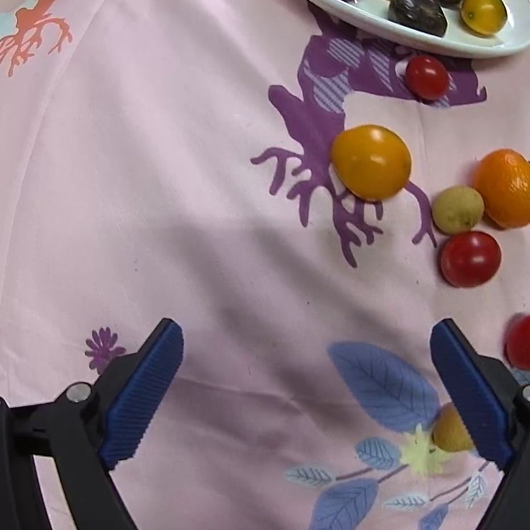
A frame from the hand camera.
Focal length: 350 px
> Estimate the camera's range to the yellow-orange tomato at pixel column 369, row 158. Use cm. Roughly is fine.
16 cm.
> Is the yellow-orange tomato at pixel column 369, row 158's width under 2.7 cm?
Nope.
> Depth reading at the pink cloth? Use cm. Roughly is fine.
19 cm.
